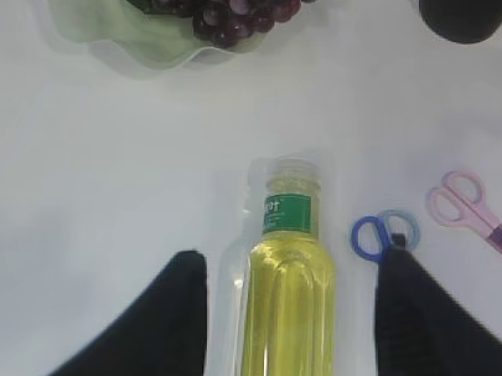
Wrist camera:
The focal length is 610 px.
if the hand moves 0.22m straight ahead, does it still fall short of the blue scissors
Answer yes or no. Yes.
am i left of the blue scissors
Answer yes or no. Yes.
